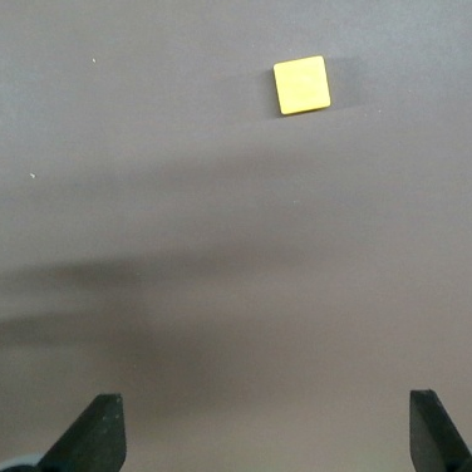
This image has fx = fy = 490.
Aligning with the yellow block. Lateral correction? Vertical correction?
Right: 1.8 centimeters and up: 15.5 centimeters
how far is the yellow block in front of gripper along the direction its pointing
34.7 centimeters
